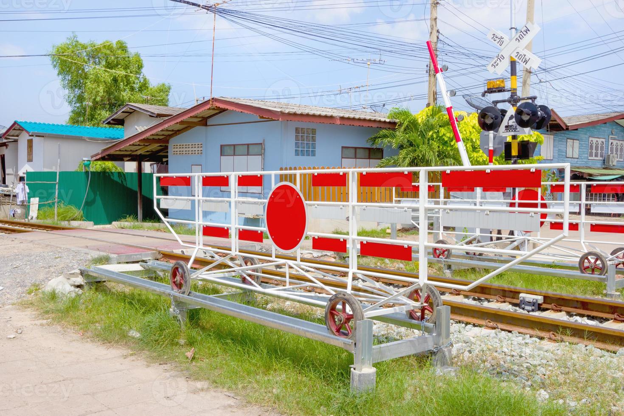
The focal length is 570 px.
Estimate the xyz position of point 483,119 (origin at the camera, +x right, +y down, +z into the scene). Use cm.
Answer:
(348, -179, 1152)

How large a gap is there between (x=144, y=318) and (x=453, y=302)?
13.0ft

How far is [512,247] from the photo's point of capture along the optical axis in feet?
32.9

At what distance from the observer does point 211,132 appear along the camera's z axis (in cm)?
2156

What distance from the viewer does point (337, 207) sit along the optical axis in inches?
217

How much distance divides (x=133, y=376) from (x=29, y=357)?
4.81 ft

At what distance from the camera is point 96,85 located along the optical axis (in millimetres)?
48375

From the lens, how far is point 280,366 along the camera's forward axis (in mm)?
5332

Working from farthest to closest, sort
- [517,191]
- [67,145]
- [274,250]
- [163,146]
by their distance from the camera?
1. [67,145]
2. [163,146]
3. [517,191]
4. [274,250]

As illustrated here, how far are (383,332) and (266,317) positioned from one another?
175 cm

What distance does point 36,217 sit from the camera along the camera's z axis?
2519 cm

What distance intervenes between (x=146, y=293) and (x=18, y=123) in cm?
2742

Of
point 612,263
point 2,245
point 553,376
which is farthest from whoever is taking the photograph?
point 2,245

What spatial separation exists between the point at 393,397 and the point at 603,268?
6.21 meters

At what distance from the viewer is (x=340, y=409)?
4383 millimetres

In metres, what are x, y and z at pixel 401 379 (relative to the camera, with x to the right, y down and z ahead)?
(0.75, 1.44, 4.75)

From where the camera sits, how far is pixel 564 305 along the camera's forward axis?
311 inches

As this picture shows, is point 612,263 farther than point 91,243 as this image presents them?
No

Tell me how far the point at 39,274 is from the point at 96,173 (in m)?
16.0

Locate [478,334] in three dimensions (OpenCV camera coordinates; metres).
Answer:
(1.94, 1.48, 6.65)

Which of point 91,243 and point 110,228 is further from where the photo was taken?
point 110,228

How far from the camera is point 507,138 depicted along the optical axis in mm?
12031

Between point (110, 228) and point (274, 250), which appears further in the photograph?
point (110, 228)
